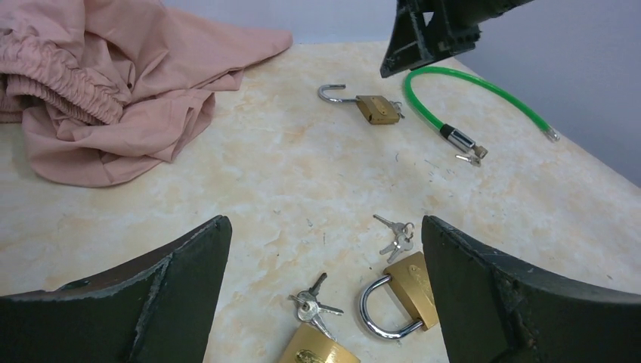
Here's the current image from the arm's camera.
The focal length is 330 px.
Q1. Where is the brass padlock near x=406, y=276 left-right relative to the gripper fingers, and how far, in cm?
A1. 7.9 right

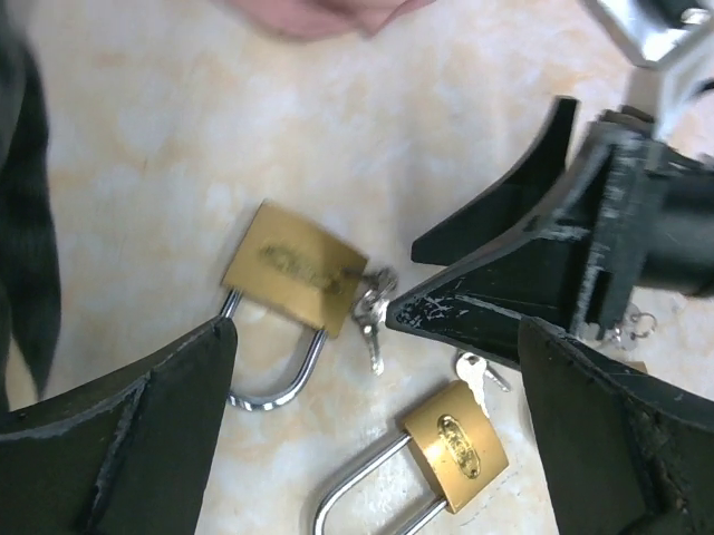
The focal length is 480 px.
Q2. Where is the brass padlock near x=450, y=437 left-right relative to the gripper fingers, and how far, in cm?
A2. 3.9 right

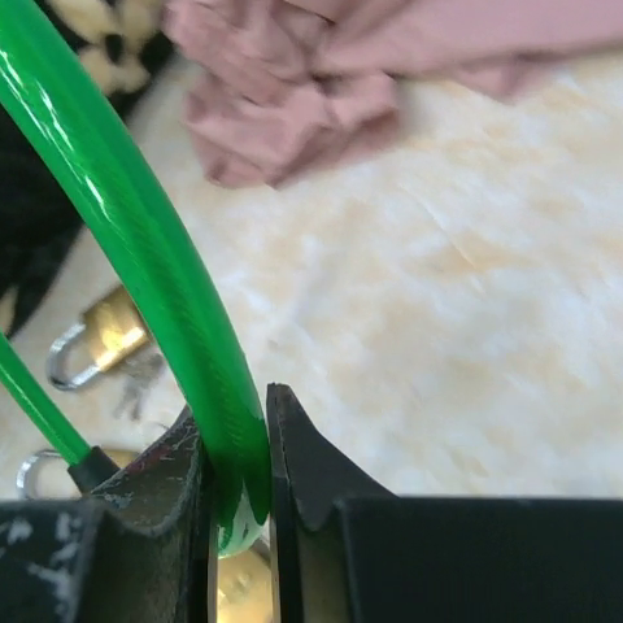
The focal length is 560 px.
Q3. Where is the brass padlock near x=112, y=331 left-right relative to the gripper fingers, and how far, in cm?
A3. 12.1 left

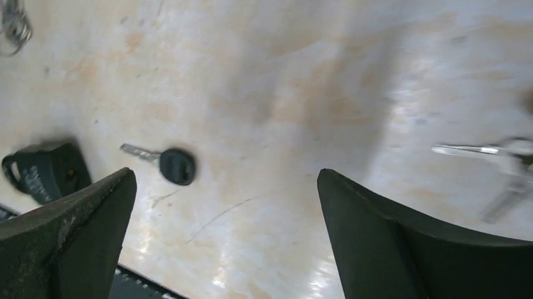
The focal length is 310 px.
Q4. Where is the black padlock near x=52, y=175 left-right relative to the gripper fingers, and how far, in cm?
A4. 13.5 left

